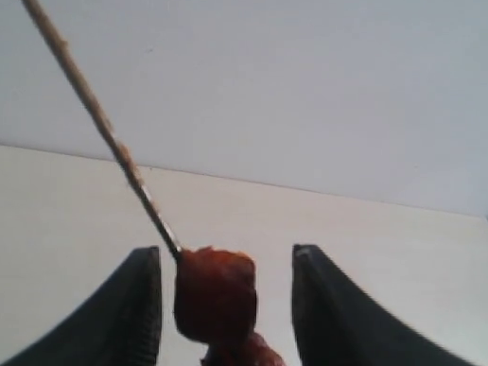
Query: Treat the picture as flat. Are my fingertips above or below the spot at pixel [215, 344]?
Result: above
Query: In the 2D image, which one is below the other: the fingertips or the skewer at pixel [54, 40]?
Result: the fingertips
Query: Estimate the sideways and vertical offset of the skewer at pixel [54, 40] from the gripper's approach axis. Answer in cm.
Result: left 9.5 centimeters, then up 4.0 centimeters
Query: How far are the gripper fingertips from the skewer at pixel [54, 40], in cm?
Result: roughly 19.7 centimeters
